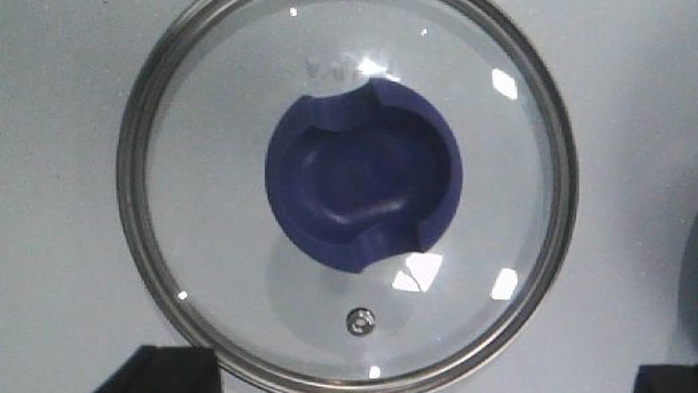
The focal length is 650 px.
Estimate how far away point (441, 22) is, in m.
0.259
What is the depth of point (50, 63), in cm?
24.2
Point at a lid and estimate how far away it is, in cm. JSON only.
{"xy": [349, 165], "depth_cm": 20.6}
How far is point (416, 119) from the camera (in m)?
0.199
